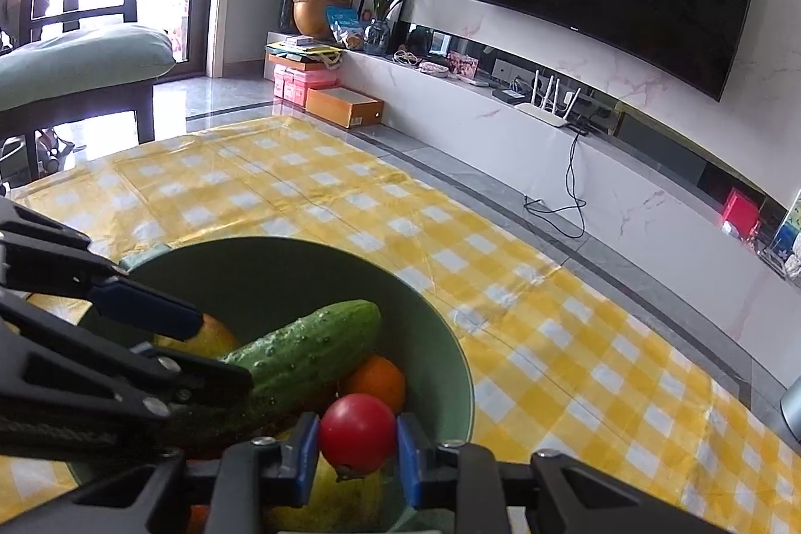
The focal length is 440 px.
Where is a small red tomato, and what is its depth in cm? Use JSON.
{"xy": [357, 428], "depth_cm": 13.5}
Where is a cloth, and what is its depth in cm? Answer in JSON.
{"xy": [573, 374], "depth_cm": 33.1}
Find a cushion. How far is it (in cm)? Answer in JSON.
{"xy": [78, 60], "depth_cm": 58.6}
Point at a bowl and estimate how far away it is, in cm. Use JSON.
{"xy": [255, 284], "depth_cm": 26.9}
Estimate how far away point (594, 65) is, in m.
1.34
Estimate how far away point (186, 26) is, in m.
2.06
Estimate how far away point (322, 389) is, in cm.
21.4
